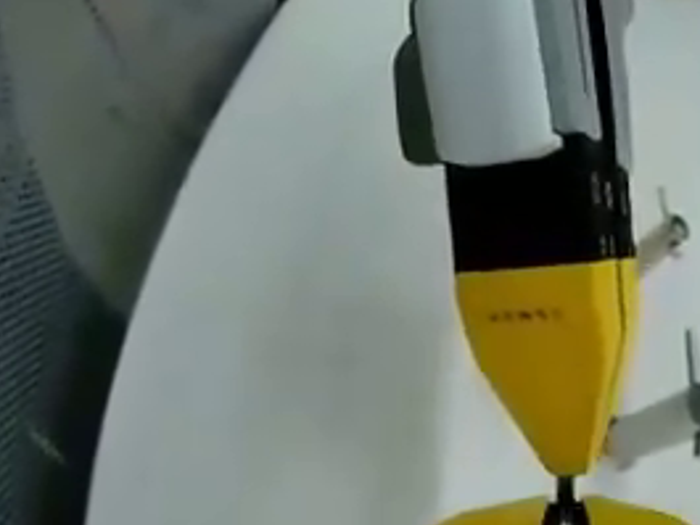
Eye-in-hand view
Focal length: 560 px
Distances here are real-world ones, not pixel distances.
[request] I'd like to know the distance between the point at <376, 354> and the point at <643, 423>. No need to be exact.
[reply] 11 cm
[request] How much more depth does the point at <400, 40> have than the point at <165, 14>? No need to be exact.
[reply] 7 cm
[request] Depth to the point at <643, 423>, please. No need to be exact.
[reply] 19 cm
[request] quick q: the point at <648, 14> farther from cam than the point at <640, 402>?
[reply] yes
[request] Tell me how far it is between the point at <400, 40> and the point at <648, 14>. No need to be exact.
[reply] 26 cm
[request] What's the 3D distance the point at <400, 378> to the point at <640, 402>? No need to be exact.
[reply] 12 cm
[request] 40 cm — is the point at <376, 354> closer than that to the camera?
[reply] yes
